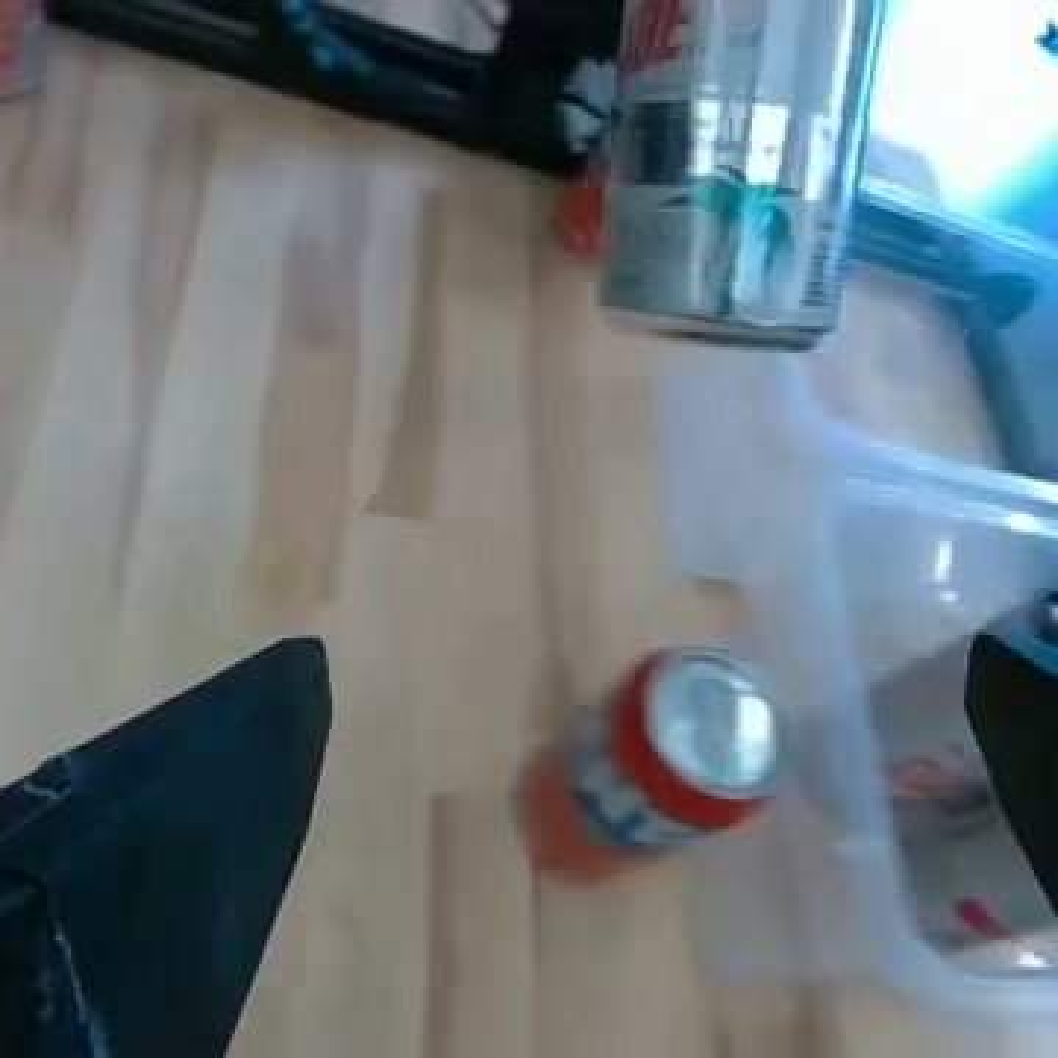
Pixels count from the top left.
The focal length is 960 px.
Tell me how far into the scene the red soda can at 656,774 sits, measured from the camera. 31.2 centimetres
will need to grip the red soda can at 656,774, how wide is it 5.7 centimetres
